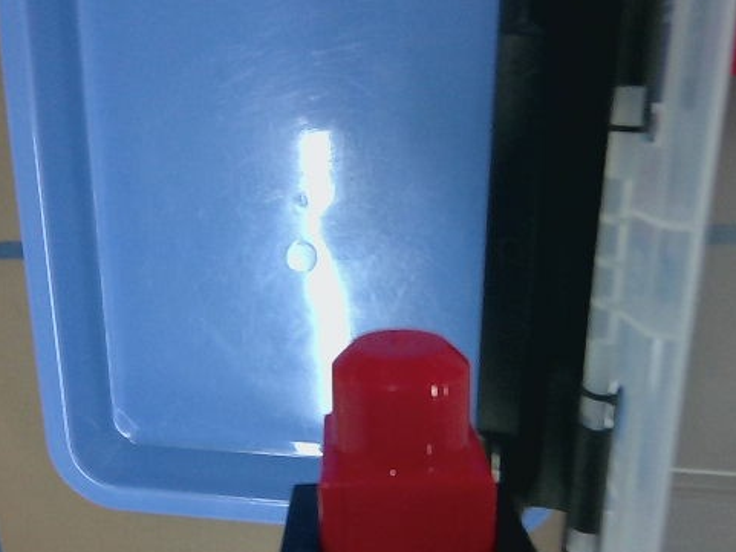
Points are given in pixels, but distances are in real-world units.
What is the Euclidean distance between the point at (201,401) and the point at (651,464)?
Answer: 22.8 centimetres.
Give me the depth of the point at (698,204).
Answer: 16.9 centimetres.
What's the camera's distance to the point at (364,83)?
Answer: 31.2 centimetres.
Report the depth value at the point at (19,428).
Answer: 37.1 centimetres.
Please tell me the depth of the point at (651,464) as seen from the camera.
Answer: 19.5 centimetres.
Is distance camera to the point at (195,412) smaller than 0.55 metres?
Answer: Yep.
